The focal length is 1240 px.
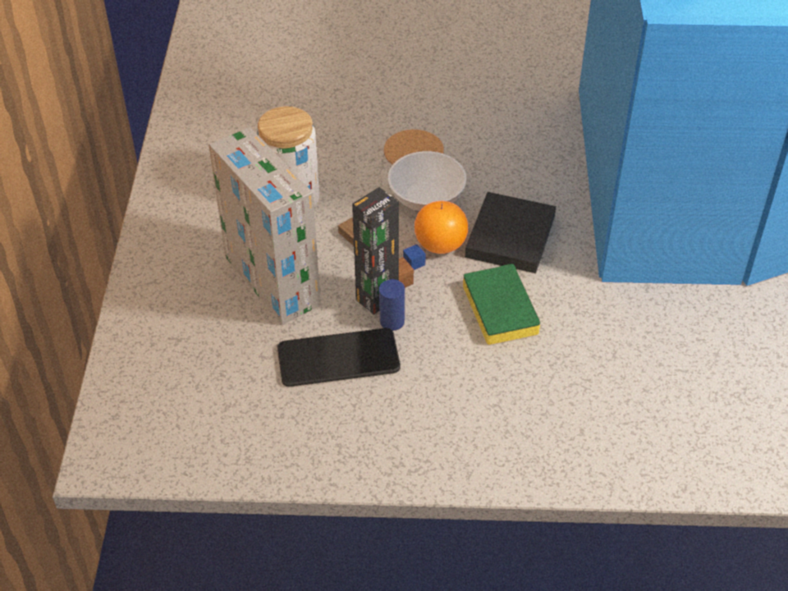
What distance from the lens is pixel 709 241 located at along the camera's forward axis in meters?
1.665

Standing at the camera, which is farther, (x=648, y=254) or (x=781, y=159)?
(x=648, y=254)

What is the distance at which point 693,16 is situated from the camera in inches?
55.94

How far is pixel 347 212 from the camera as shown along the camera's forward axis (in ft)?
5.994

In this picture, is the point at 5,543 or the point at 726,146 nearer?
the point at 726,146

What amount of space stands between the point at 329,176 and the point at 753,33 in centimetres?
69.8

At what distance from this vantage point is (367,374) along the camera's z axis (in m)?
1.613

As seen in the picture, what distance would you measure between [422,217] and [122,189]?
88.5 centimetres

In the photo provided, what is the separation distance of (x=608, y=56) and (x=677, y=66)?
0.804ft

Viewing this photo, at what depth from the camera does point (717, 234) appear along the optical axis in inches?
65.13

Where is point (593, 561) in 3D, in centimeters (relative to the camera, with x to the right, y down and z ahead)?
(36.6, 49.0, 228.3)

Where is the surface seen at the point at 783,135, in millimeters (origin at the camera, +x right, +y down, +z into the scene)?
(479, -196, 1526)

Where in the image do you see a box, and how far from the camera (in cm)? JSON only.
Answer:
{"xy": [375, 245], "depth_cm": 159.6}

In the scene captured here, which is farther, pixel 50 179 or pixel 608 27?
pixel 50 179

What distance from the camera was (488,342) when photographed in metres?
1.649

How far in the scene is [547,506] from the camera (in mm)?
1485

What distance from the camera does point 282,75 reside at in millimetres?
2046

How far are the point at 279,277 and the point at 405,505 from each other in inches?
13.49

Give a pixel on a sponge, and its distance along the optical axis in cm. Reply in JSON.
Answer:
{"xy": [501, 304], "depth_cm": 166.9}
